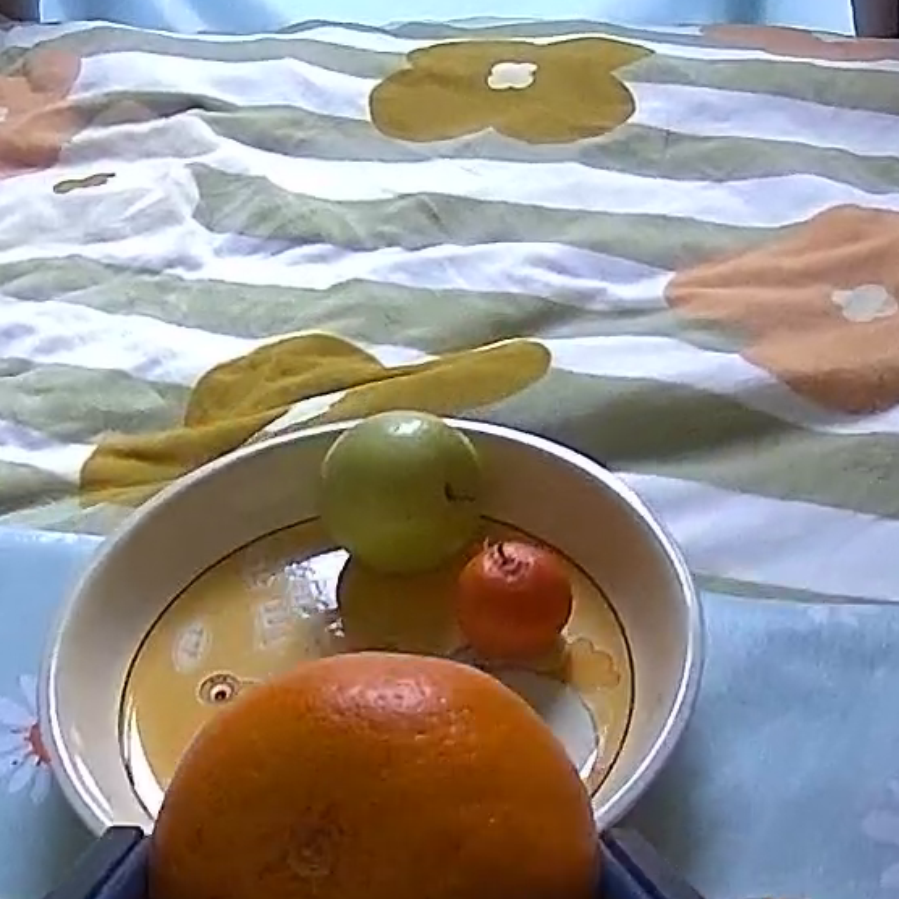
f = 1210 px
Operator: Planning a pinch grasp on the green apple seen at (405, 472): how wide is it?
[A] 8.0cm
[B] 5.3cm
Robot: B
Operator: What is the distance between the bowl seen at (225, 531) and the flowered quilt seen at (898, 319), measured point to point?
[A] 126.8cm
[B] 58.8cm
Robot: B
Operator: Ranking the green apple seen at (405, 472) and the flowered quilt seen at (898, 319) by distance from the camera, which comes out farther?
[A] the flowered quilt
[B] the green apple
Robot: A
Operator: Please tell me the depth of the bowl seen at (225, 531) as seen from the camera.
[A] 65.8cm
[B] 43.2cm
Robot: B
